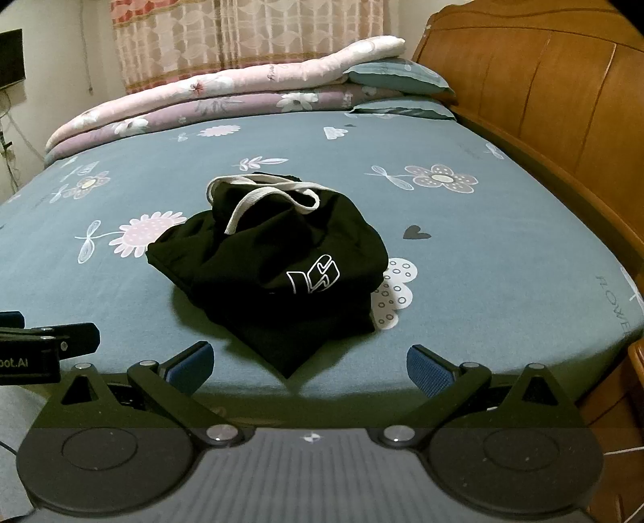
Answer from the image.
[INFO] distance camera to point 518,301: 32.1 cm
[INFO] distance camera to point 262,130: 87.8 cm
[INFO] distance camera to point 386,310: 32.6 cm
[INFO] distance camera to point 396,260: 38.7 cm
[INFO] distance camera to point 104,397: 6.0 cm
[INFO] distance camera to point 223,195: 26.6 cm
